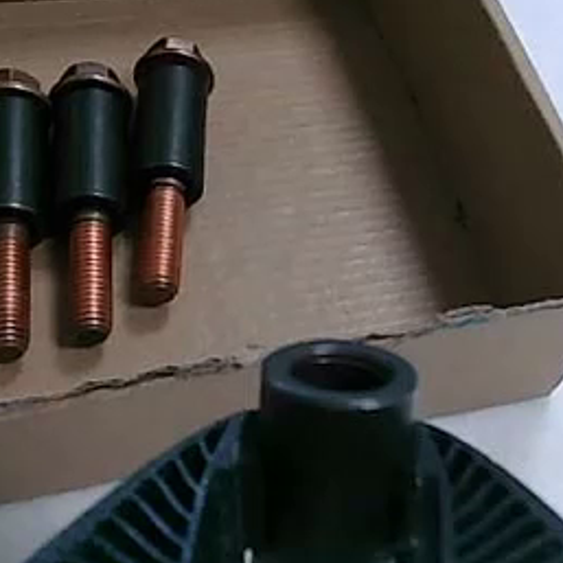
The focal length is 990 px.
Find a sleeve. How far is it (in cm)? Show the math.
Position in the image: (334, 515)
Opposite edges: (244, 501), (439, 501)
Span in pixels = 439 − 244 = 195 px
Physical span ≈ 2.5 cm
Distance = focal length × physical span / span in pixels = 990 × 2.5 / 195 = 12.7 cm
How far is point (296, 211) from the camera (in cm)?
25.4
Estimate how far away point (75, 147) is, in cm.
23.2
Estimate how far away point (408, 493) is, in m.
0.126
